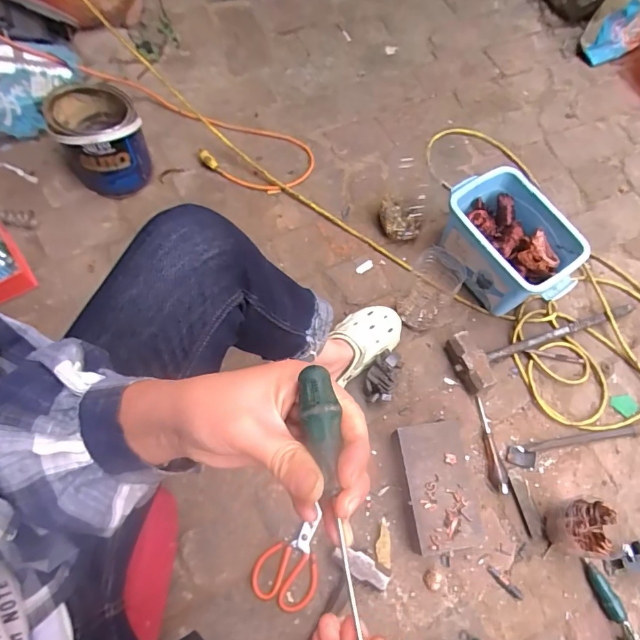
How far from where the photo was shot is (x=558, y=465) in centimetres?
80.7

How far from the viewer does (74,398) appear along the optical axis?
302 millimetres

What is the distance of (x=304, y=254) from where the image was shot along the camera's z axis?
38.93 inches

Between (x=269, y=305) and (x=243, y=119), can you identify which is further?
(x=243, y=119)

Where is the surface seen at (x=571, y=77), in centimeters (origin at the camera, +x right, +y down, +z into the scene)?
(74.4, -70.3, 131.0)

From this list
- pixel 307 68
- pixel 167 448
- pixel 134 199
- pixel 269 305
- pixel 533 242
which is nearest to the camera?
pixel 167 448

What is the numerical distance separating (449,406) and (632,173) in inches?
33.98

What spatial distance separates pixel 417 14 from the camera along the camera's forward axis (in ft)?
4.411

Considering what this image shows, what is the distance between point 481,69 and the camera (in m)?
1.281

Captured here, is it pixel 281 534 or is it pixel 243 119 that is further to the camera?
pixel 243 119

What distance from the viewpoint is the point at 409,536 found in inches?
29.31

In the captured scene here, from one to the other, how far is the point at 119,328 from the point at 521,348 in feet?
2.573

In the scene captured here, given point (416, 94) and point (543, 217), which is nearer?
point (543, 217)

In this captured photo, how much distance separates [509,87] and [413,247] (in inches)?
24.74

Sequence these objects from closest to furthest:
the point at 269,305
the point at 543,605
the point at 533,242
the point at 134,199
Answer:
1. the point at 269,305
2. the point at 543,605
3. the point at 533,242
4. the point at 134,199

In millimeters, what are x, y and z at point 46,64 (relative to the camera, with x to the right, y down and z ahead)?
(-533, -494, 965)

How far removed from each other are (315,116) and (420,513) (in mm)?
935

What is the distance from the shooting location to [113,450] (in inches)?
11.36

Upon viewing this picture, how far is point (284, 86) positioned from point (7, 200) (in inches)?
26.13

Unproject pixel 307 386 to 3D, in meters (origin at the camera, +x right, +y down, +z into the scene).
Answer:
(-0.006, 0.037, 0.232)

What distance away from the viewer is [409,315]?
0.921 metres

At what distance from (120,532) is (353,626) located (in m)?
0.347

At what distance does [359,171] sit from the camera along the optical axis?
1.077 metres
